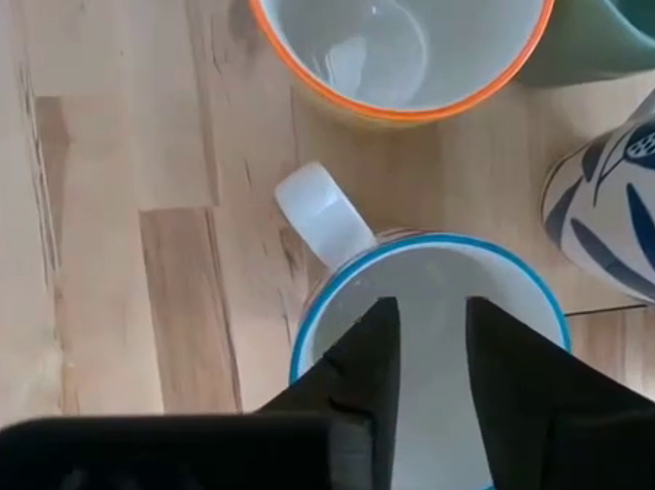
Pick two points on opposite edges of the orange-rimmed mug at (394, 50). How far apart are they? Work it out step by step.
Physical size ≈ 7.0 cm
Endpoints: (274, 50), (534, 50)
Size in pixels = 534 − 274 = 260 px
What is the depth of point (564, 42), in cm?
17.5
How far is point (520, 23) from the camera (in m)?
0.136
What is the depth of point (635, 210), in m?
0.156
